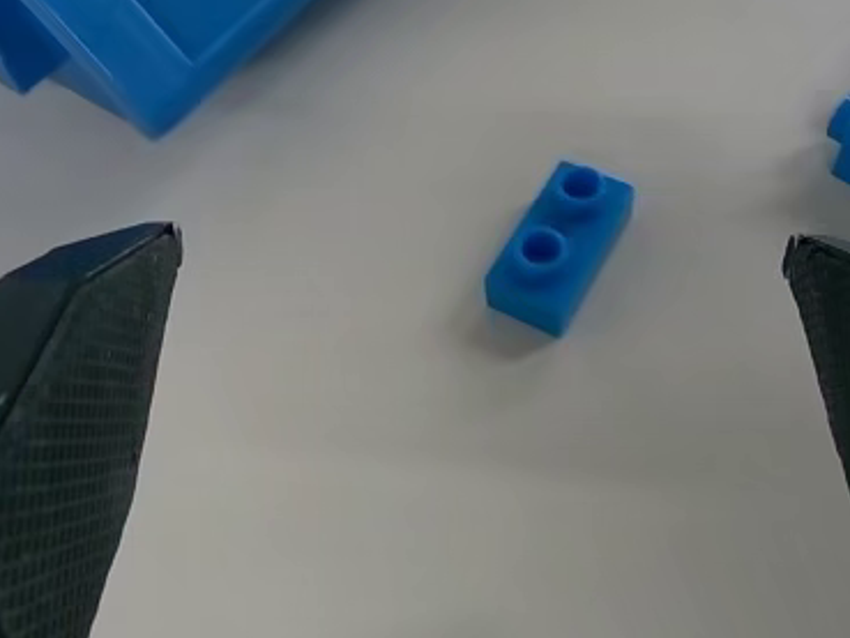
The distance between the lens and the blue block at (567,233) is 16.7 centimetres.
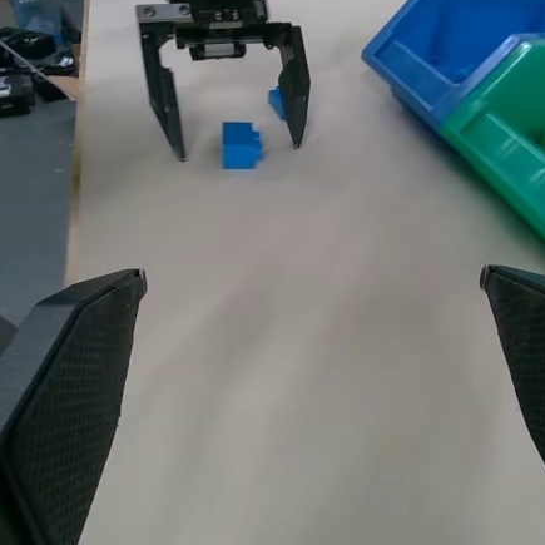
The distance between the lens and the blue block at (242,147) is 28.5 centimetres.
